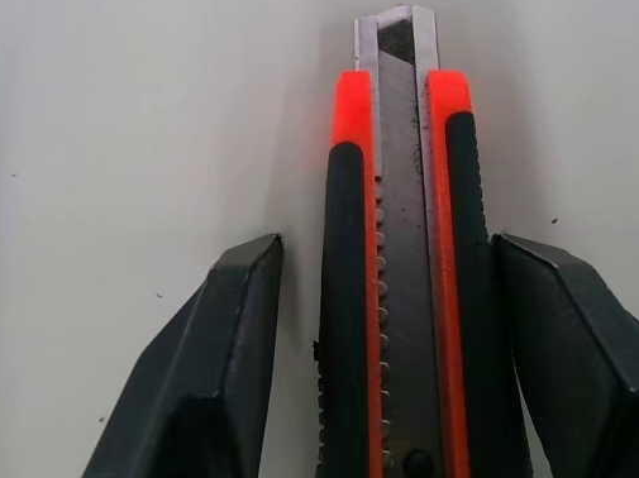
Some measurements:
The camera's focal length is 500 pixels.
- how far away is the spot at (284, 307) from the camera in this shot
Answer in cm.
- ~9.8 cm.
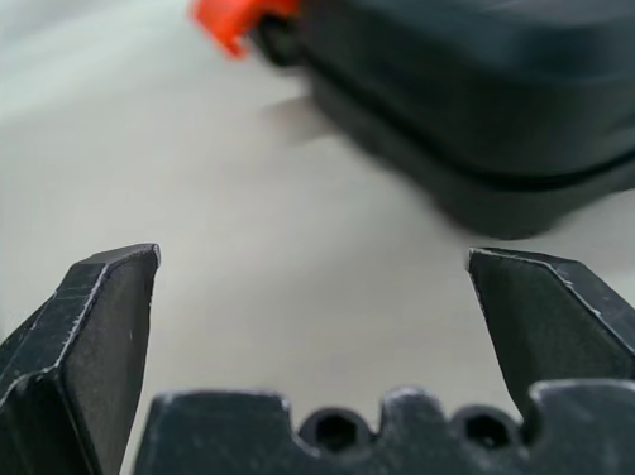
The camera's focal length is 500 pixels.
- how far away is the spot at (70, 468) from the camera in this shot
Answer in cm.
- ~6.1 cm.
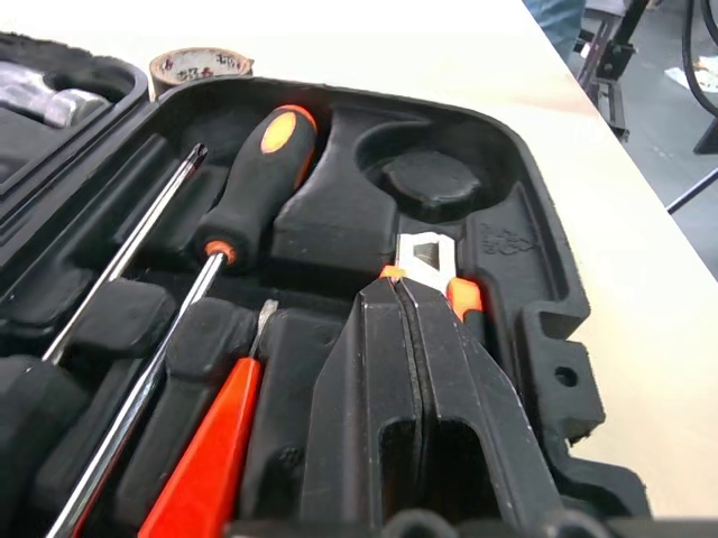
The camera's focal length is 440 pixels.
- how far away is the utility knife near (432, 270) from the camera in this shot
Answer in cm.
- ~13.2 cm.
